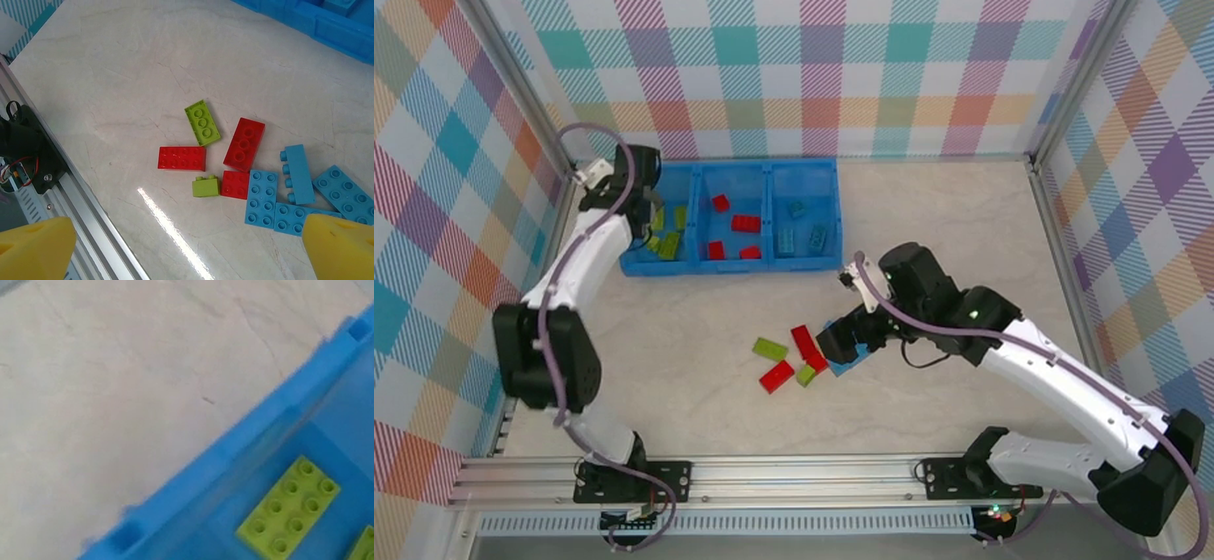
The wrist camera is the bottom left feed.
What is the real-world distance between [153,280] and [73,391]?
9.9 cm

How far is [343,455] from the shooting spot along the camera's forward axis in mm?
323

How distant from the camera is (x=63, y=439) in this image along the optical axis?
0.30 m

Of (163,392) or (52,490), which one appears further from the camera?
(163,392)

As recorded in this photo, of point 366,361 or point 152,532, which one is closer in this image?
point 152,532

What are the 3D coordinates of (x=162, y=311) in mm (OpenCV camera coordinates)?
(-16, -70, 351)

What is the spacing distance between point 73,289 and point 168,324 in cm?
6.3

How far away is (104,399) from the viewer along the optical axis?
1.040 feet

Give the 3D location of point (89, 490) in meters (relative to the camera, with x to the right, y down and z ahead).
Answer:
(-0.054, 0.040, 0.291)

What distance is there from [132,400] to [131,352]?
3.4cm

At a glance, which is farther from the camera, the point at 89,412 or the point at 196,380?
the point at 196,380

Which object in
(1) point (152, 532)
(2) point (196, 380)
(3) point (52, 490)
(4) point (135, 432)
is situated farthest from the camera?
(2) point (196, 380)

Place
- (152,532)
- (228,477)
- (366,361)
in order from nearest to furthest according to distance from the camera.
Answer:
(152,532), (228,477), (366,361)

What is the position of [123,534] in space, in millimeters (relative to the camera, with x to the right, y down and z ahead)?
(-21, 38, 172)

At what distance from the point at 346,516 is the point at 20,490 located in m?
0.19

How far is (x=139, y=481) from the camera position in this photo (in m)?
0.30

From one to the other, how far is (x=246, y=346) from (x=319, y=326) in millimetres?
59

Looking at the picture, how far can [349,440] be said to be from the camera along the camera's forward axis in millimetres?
313

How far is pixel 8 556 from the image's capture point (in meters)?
0.27

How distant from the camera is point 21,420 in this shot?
0.992ft

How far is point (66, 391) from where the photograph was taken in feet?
1.03

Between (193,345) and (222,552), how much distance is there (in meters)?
0.14

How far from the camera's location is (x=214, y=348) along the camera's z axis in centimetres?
34.6
